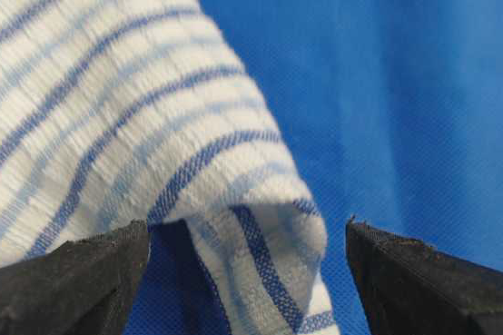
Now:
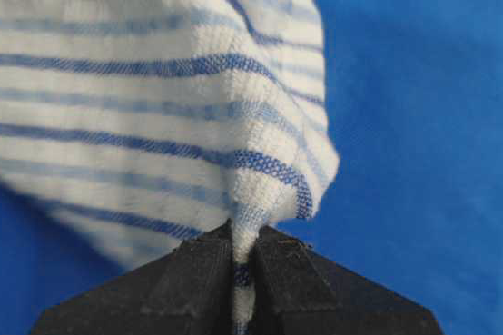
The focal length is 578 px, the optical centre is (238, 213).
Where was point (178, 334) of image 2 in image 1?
on the gripper
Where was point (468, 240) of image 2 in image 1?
[292, 96]
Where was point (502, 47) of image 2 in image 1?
out of view
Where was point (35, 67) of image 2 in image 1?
out of view
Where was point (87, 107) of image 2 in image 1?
out of view
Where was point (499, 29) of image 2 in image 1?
out of view
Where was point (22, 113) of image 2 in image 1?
out of view
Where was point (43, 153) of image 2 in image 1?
out of view
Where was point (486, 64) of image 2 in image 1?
out of view
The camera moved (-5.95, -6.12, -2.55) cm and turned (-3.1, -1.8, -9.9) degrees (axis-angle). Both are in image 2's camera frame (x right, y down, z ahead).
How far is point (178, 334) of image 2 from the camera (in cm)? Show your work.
Same point in image 1: it moves with the camera, so can't triangulate
Estimated depth ≈ 8.7 cm
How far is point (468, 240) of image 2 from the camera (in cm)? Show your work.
Same point in image 1: (292, 96)
Lens distortion: small
Corrected for the turn = (292, 96) rotated by (3.1, 1.8, 9.9) degrees = (333, 76)
Disparity in y = 76 - 240 = -164 px
Pixels from centre = 76 - 213 = -137 px
Depth = (focal length × move down - pixels from centre × move ahead) / disparity = (578 × (-6.12) - (-137) × (-2.55)) / (-164) = (-3537.36 - 349.35) / (-164) = -3886.71 / (-164) = 23.7 cm
